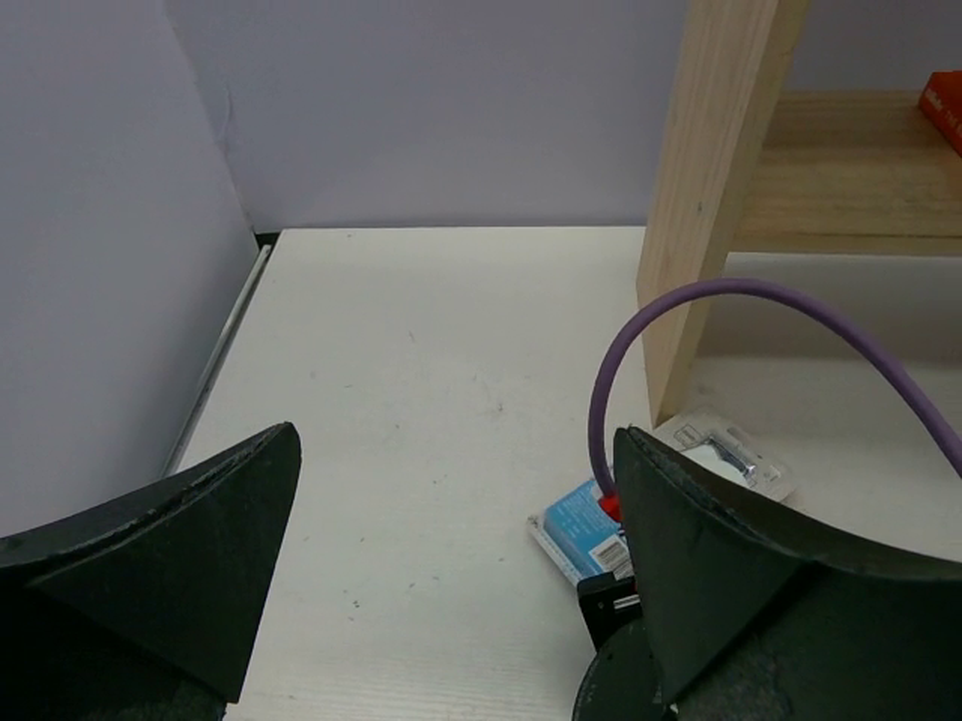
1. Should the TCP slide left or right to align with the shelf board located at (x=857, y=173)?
right
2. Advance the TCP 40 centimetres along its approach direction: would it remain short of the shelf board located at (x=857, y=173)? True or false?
False
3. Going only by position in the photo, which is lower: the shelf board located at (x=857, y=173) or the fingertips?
The fingertips
